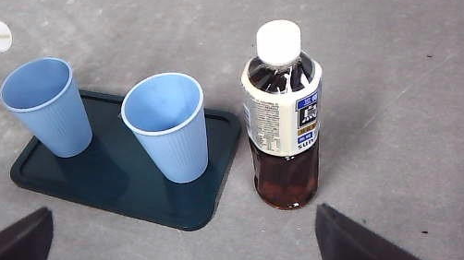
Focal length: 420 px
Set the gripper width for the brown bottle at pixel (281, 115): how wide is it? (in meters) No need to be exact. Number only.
0.06

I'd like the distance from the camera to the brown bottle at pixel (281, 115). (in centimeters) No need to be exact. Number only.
32

